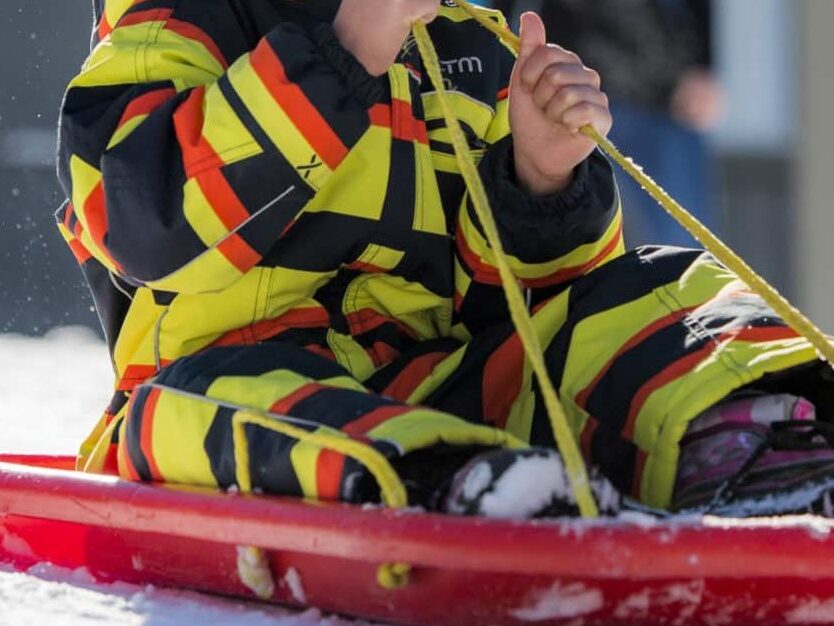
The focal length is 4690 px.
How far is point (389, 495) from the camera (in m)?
2.496
